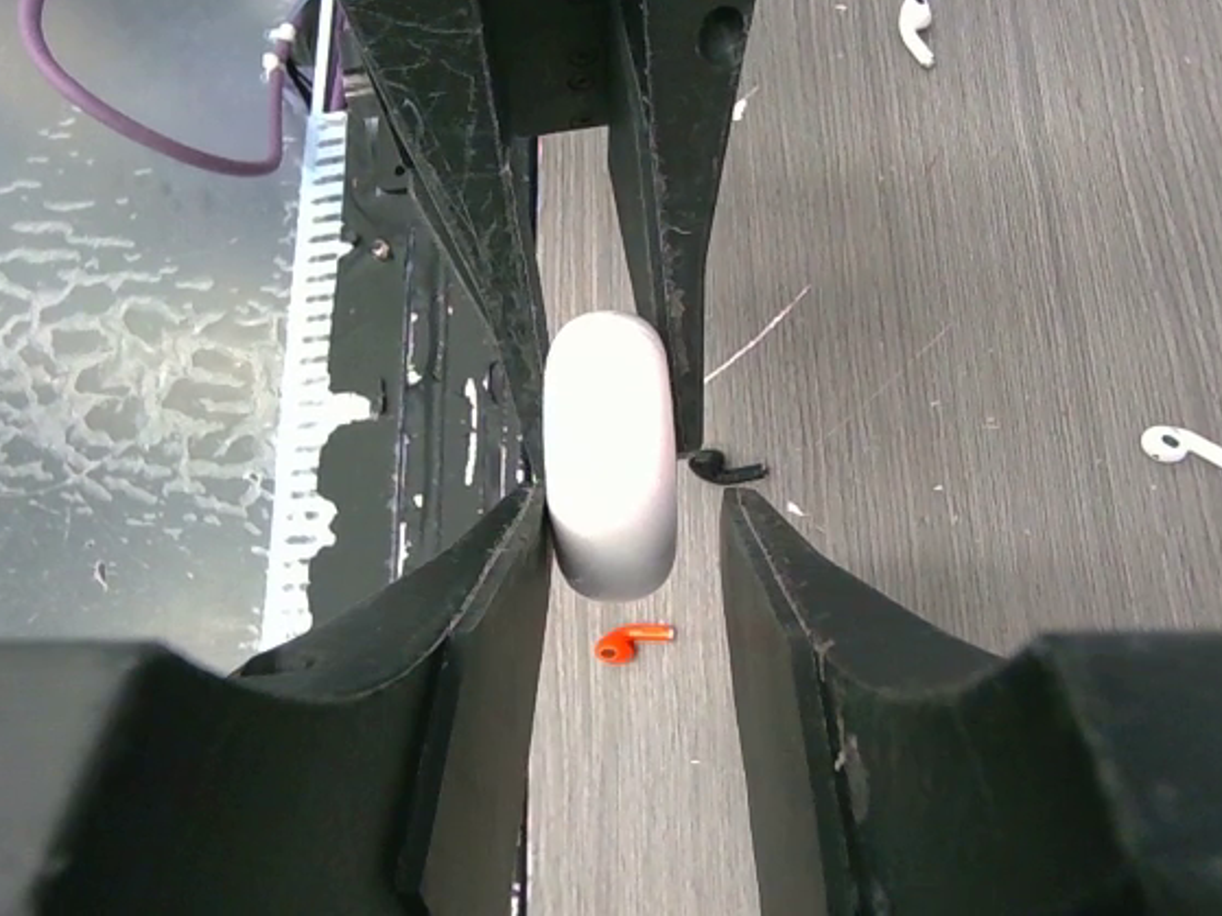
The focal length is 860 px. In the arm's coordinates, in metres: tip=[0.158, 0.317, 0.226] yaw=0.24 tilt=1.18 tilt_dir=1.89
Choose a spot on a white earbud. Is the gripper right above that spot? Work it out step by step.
White earbud: pixel (1168, 444)
Spot straight below the gripper: (635, 503)
Gap right in the image ~ 0.162 m
Gap up in the image ~ 0.050 m
Image right, in the arm's axes = (cos(yaw), sin(yaw)) = (cos(0.24), sin(0.24)) = (0.971, 0.238)
Image up, in the arm's axes = (-sin(yaw), cos(yaw)) = (-0.238, 0.971)
Move = gap right * image right + gap up * image up = 0.162 * (0.971, 0.238) + 0.050 * (-0.238, 0.971) = (0.145, 0.087) m
Target = tip + move = (0.158, 0.317) + (0.145, 0.087) = (0.303, 0.404) m
Distance to move = sqrt(0.145**2 + 0.087**2) = 0.169 m
Lined up (within 0.02 m)? 0.169 >= 0.02, so no
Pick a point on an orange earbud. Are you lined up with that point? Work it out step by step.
Orange earbud: pixel (613, 648)
Spot straight below the gripper: (635, 503)
Gap right in the image ~ -0.054 m
Gap up in the image ~ -0.021 m
Image right, in the arm's axes = (cos(yaw), sin(yaw)) = (cos(0.24), sin(0.24)) = (0.971, 0.238)
Image up, in the arm's axes = (-sin(yaw), cos(yaw)) = (-0.238, 0.971)
Move = gap right * image right + gap up * image up = -0.054 * (0.971, 0.238) + (-0.021) * (-0.238, 0.971) = (-0.047, -0.033) m
Target = tip + move = (0.158, 0.317) + (-0.047, -0.033) = (0.111, 0.284) m
Distance to move = sqrt((-0.047)**2 + (-0.033)**2) = 0.057 m
Lined up (within 0.02 m)? 0.057 >= 0.02, so no
